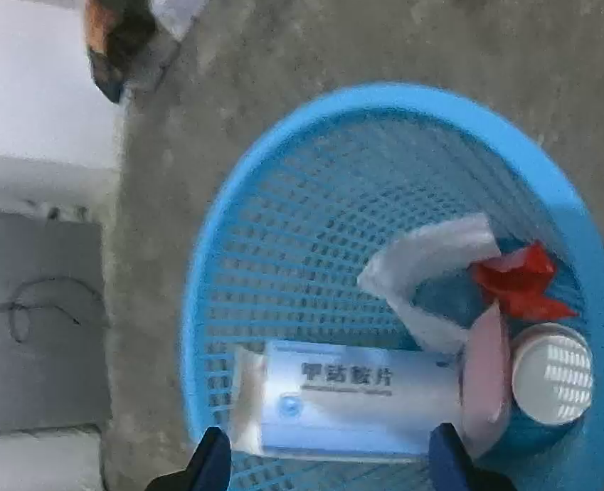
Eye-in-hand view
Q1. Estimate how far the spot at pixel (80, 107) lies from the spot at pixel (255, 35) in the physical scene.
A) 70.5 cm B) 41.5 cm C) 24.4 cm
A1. A)

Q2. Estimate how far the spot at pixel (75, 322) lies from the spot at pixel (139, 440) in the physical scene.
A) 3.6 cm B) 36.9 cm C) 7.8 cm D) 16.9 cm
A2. B)

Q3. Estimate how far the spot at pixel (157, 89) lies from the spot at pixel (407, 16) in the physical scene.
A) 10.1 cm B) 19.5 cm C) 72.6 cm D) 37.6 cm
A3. C)

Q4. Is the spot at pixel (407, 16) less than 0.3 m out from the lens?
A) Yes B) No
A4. B)

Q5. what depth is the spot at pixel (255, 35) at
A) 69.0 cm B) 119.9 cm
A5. A)

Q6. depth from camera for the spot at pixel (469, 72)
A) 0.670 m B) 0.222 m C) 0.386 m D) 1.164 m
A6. C)

